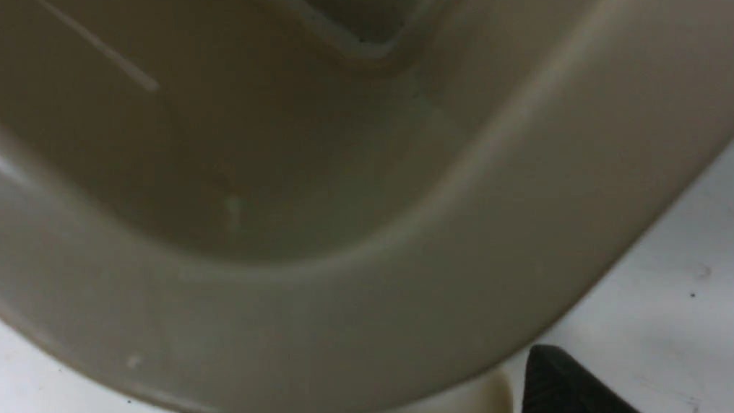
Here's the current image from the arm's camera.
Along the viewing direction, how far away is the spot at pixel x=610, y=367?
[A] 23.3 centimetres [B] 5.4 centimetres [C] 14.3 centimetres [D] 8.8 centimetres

[C] 14.3 centimetres

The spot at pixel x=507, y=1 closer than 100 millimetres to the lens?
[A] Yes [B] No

[B] No

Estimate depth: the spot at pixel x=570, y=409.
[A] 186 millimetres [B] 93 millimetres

[B] 93 millimetres

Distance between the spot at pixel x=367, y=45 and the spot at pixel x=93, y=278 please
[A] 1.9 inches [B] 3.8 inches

[B] 3.8 inches

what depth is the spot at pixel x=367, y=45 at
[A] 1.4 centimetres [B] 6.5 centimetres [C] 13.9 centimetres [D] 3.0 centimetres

[C] 13.9 centimetres

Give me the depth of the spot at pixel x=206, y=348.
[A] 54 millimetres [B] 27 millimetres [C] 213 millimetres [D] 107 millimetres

[A] 54 millimetres

